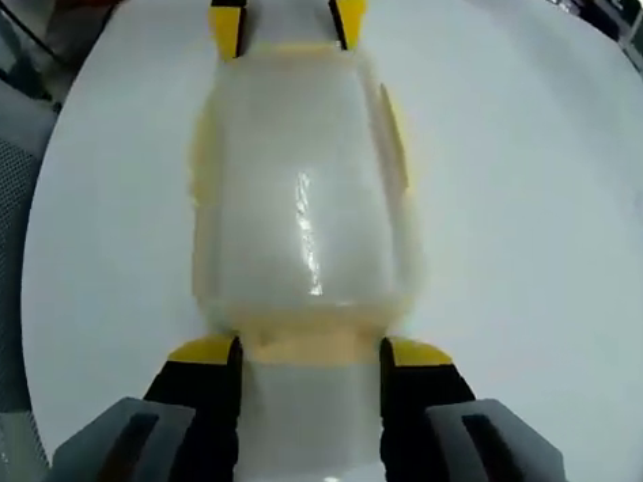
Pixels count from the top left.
I'd like the distance from the camera to the pale yellow latch at (305,342). Measure in m.
around 0.129 metres
how far is the point at (328,374) from the pale yellow latch at (305,342) in real life
Measure in m.
around 0.019 metres
I want to know how far the point at (303,44) is from the camera. Measure in m.
around 0.183 metres
More than 0.08 metres between the camera and the point at (170,171)? Reply YES or NO.
YES
